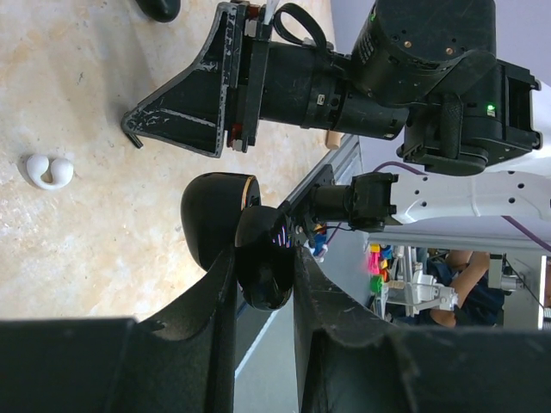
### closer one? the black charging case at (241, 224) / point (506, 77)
black charging case at (241, 224)

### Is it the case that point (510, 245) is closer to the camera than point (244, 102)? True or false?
False

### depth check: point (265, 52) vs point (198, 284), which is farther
point (265, 52)

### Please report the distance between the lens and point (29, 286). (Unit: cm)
23.9

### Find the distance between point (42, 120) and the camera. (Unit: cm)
24.3

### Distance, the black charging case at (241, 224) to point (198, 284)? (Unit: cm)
3.5

